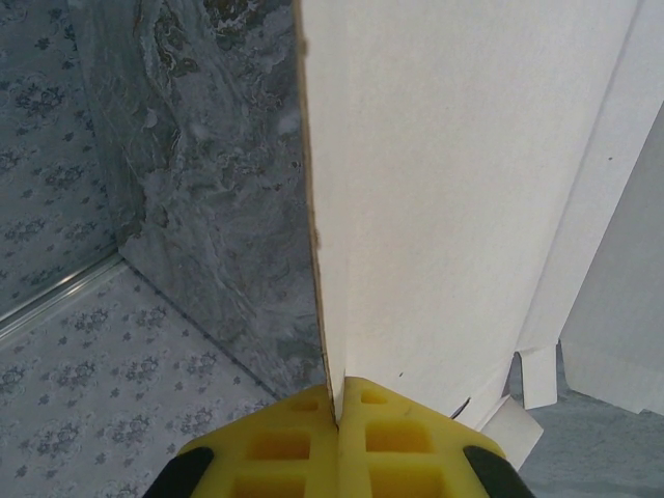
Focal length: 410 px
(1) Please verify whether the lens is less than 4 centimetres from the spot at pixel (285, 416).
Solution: No
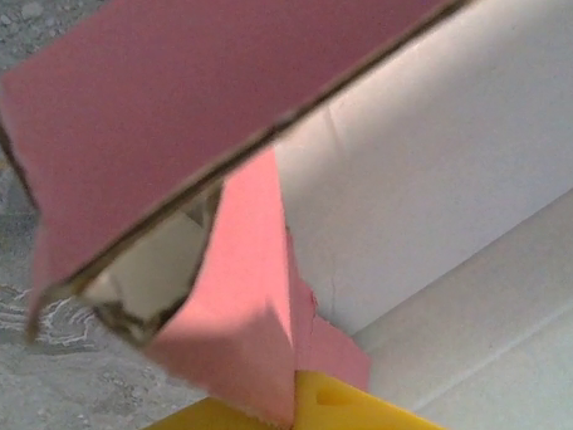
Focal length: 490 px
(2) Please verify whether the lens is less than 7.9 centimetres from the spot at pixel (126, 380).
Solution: No
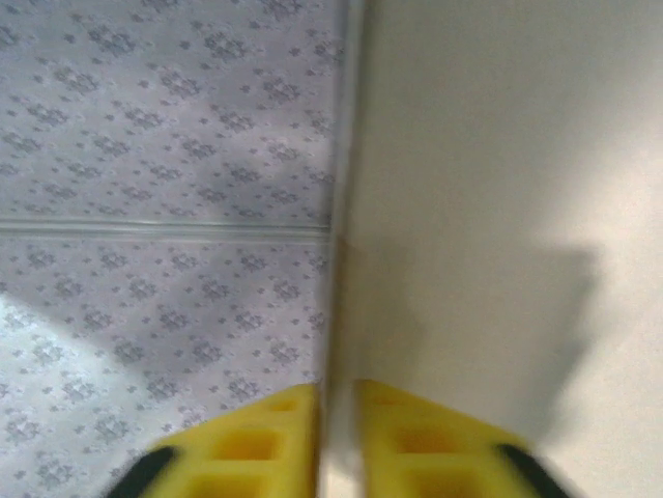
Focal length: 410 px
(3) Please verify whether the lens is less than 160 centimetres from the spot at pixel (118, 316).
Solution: Yes
